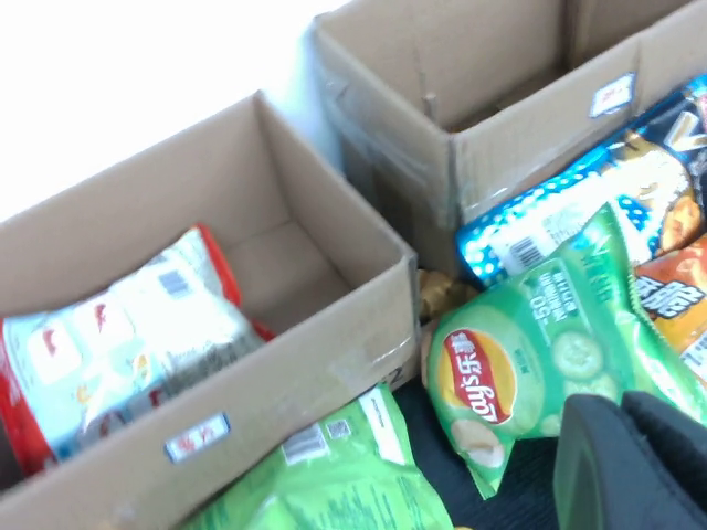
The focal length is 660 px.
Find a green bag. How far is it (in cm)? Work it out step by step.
Location: (563, 330)
Edge pixels: (439, 420), (647, 317)
Size in pixels = √((647 − 439)² + (420 − 317)²) = 232 px
Physical size ≈ 14.4 cm
Distance = focal length × physical size ÷ size in pixels = 660 × 14.4 ÷ 232 = 41.0 cm
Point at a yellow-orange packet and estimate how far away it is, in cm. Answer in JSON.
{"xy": [671, 282], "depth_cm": 45.9}
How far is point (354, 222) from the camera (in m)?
0.449
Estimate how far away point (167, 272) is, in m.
0.475
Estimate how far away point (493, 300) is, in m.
0.435
